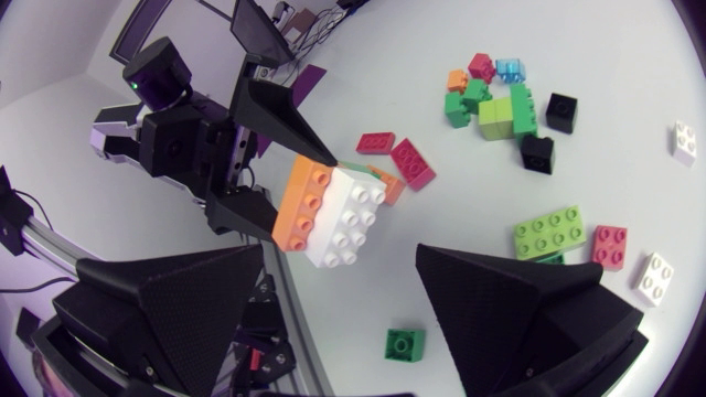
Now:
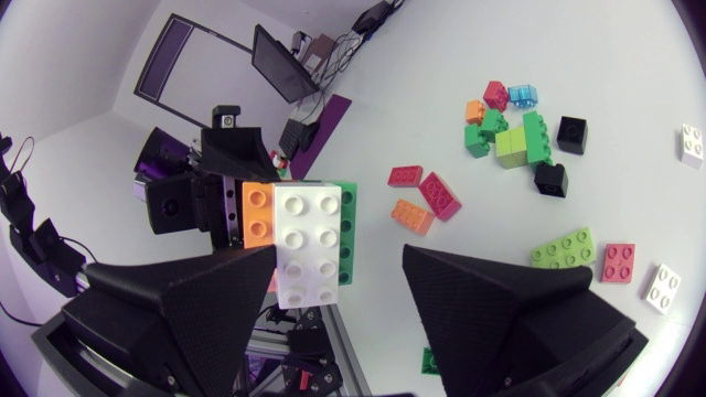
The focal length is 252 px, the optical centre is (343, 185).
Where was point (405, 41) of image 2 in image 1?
[390, 16]
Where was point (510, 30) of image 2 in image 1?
[502, 13]
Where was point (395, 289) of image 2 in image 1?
[357, 262]
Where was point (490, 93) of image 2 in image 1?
[476, 64]
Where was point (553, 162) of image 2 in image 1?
[540, 136]
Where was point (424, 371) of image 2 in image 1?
[387, 355]
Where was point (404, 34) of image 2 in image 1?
[390, 10]
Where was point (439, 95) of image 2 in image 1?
[420, 66]
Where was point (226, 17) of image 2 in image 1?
out of view
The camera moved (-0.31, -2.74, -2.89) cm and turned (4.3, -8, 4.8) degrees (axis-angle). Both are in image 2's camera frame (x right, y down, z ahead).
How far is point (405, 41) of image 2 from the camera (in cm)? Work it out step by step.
Same point in image 1: (390, 16)
Lens distortion: too large to triangulate
Depth ≈ 62.1 cm
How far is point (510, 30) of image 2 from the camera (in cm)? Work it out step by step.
Same point in image 1: (502, 13)
Lens distortion: too large to triangulate
Depth ≈ 30.0 cm
